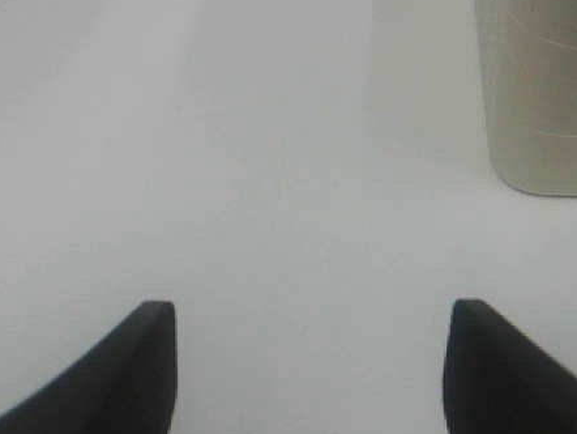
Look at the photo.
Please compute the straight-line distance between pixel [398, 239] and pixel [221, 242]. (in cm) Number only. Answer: 11.7
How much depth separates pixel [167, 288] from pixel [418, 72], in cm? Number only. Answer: 8.7
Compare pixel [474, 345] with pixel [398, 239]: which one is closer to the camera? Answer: pixel [474, 345]
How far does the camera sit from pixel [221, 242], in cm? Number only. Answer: 43.5
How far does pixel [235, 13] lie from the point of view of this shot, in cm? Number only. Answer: 57.0
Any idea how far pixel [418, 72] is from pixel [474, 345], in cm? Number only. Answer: 43.1
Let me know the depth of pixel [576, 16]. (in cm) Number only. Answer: 30.3
